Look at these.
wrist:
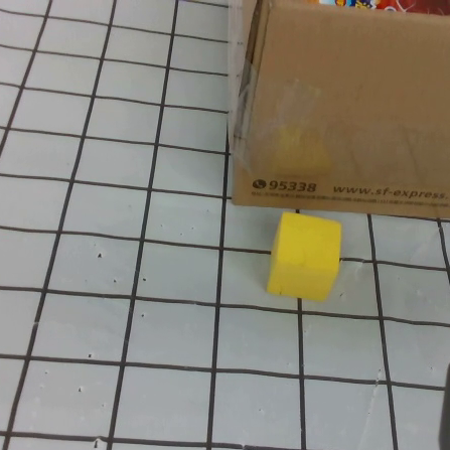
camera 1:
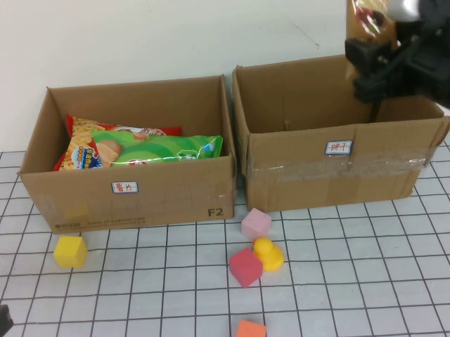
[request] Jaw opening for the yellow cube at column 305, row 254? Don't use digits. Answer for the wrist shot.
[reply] Four centimetres.
